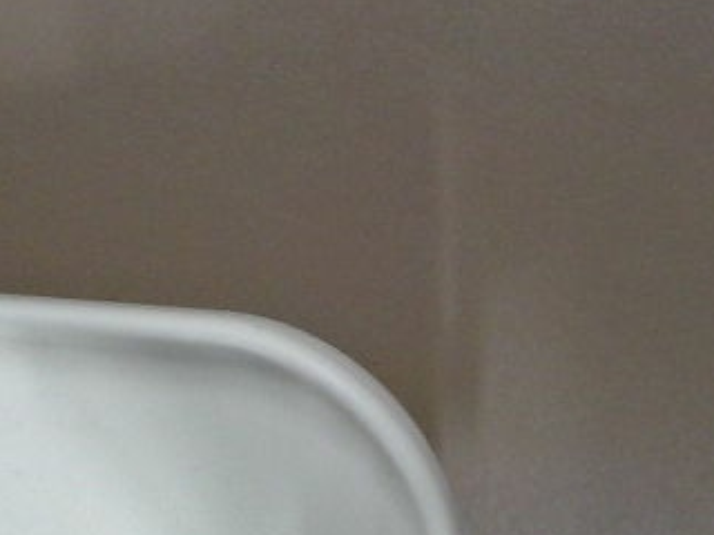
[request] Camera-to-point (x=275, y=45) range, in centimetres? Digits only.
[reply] 19
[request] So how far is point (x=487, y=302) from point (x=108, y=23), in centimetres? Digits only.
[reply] 9
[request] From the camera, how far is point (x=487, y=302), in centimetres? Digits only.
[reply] 19
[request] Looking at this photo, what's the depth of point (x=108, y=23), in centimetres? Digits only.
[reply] 19
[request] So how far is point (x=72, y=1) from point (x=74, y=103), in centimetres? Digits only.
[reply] 2
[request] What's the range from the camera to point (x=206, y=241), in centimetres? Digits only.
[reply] 20
